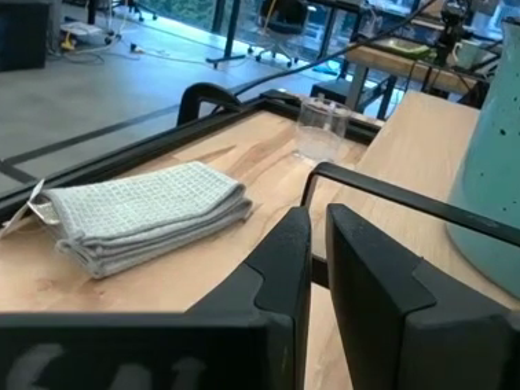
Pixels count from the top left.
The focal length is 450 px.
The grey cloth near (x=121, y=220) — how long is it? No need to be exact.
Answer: 18 cm
